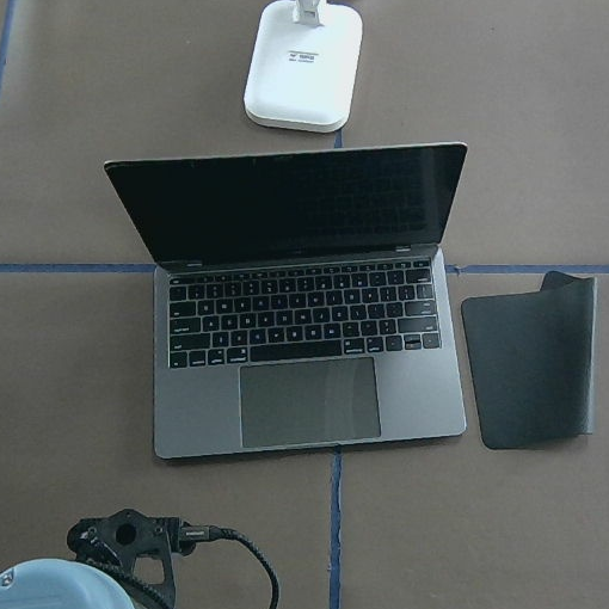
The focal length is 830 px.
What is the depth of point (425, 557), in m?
0.79
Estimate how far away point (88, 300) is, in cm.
88.4
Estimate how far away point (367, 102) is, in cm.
97.6
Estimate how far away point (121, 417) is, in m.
0.83
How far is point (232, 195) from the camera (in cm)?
90.5
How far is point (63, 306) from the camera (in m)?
0.88
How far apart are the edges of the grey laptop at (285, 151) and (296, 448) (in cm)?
33.6
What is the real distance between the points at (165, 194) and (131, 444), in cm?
27.4
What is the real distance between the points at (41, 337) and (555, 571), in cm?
56.7
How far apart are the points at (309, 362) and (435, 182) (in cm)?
23.9
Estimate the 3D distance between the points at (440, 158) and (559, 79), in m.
0.21
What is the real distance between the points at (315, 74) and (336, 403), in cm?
39.7
